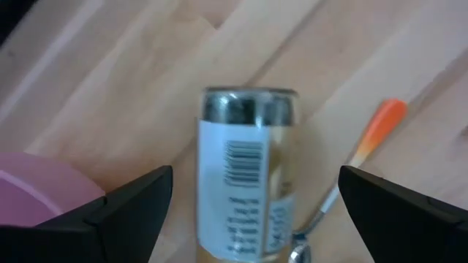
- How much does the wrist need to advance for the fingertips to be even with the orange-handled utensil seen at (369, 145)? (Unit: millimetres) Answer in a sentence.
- Ignoring sideways offset, the orange-handled utensil seen at (369, 145) is ahead of the fingertips along the tool axis by 58 millimetres.
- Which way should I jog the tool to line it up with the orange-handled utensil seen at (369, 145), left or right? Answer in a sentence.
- Aligning the TCP with the orange-handled utensil seen at (369, 145) requires a shift to the right.
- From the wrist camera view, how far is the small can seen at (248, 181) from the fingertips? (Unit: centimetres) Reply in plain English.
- Straight-line range from the fingertips to the small can seen at (248, 181): 0.6 centimetres.
